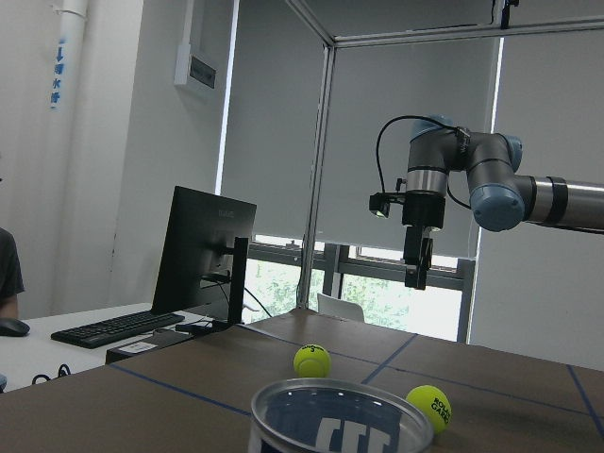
Q1. Please compare point 502,175 and point 351,368 and say which is nearer to the camera. Tell me briefly.
A1. Point 502,175.

Q2. distance from camera to point 44,217, in feet? Roughly is fine. Tell me briefly.
A2. Depth: 8 feet.

Q3. in the picture how much farther away point 106,116 is than point 334,335
In feet, please. Roughly is fine. Answer in a sentence.
A3. I'd say 4 feet.

Q4. How far back from the lens is point 176,70, in feet? Roughly is fine. Answer in a sentence.
A4. I'd estimate 9 feet.

Q5. Taking 20 feet as the threshold, is point 471,292 beyond it from the camera? Reply YES or NO.
A5. NO

